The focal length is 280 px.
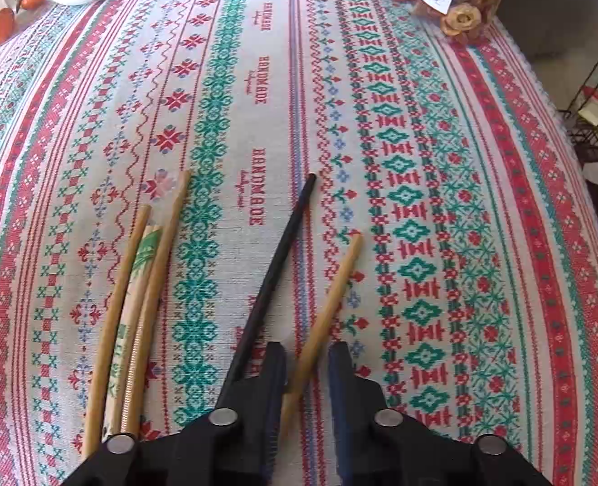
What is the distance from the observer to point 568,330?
0.120 metres

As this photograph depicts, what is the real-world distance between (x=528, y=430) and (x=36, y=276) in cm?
25.1

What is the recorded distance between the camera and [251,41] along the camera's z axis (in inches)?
7.51

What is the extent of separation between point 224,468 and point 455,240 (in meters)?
0.130

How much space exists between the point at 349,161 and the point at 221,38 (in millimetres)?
132

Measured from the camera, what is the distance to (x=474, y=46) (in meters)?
0.199

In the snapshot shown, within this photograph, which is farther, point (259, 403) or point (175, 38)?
point (175, 38)

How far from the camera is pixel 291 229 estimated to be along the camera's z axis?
142mm

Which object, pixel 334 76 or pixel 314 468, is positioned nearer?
pixel 314 468

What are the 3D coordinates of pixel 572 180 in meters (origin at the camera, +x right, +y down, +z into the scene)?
(0.167, -0.042, 0.153)

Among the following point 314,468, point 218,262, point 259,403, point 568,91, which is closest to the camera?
point 259,403

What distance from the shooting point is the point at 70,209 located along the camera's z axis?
149 mm

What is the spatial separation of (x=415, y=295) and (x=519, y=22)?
0.690m

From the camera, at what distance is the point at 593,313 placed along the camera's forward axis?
0.395 ft

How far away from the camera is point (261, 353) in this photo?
12.5 cm

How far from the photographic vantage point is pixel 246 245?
0.464 feet

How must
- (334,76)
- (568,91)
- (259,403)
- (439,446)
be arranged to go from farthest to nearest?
(568,91) → (334,76) → (259,403) → (439,446)

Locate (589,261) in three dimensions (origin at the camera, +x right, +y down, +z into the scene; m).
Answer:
(0.158, 0.007, 0.131)

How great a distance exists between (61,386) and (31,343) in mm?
30

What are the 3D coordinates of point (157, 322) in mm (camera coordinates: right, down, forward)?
(-60, 33, 129)

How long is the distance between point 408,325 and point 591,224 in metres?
0.138

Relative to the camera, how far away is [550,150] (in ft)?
0.526

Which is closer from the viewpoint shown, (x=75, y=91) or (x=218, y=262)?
(x=218, y=262)
